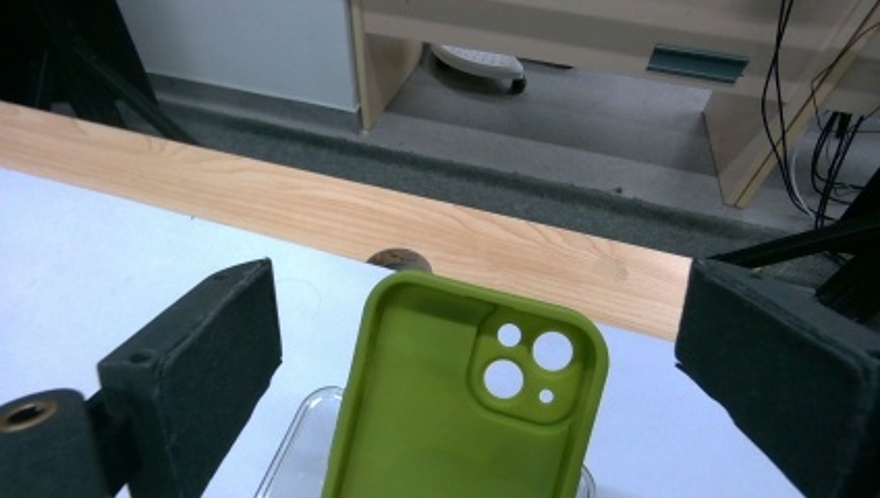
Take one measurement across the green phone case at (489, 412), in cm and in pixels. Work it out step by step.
Actual span ≈ 7.5 cm
Endpoints: (350, 379), (588, 436)
Apparent span = √((588 − 350)² + (436 − 379)²) = 245 px
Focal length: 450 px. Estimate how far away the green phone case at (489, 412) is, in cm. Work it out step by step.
Distance = focal length × actual span ÷ apparent span = 450 × 7.5 ÷ 245 = 13.8 cm
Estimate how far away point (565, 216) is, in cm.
129.6
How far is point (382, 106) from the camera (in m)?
1.614
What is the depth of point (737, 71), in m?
1.077
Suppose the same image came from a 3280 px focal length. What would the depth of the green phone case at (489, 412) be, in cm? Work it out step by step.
Distance = focal length × actual span ÷ apparent span = 3280 × 7.5 ÷ 245 = 100.4 cm
